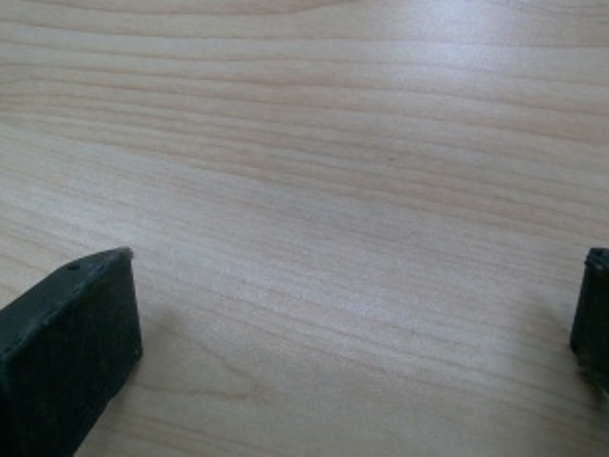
How far into the scene is the spot at (107, 173), counting from the camera?
1: 7 in
2: 3 in
3: 5 in
Answer: 3
Could you estimate how far the spot at (569, 121) is from the camera?
1: 5 in
2: 2 in
Answer: 1
What distance separates the spot at (167, 150) from the camera?
1: 2 in
2: 1 in
3: 5 in
4: 3 in
Answer: 3
Which one is deeper in the image, the spot at (275, 421) or the spot at (263, 107)?
1: the spot at (275, 421)
2: the spot at (263, 107)
Answer: 2
How far is the spot at (134, 169) located from the spot at (275, 421)?
1: 2 in
2: 3 in
Answer: 2
I need to know if the spot at (134, 169) is closer than 9.7 in to the camera.
1: Yes
2: No
Answer: 1
